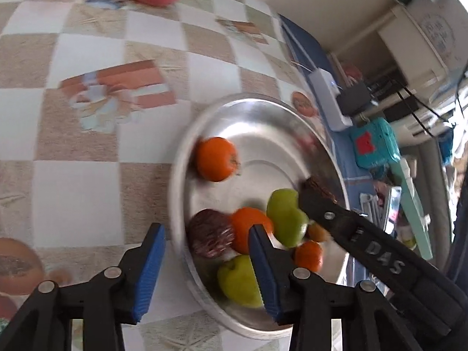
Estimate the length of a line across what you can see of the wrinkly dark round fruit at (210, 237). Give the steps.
Actual size ≈ 3.5 cm
Edges: (205, 208), (214, 256)
Apparent size = √((214 − 205)² + (256 − 208)²) = 49 px
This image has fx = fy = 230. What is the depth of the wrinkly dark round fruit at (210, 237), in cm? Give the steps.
Depth = focal length × actual size ÷ apparent size = 230 × 3.5 ÷ 49 = 16.4 cm
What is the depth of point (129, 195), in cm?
16.3
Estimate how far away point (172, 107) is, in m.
0.201
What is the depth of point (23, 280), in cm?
10.5
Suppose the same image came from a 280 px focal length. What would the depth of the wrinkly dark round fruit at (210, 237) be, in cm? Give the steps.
Depth = focal length × actual size ÷ apparent size = 280 × 3.5 ÷ 49 = 20.0 cm
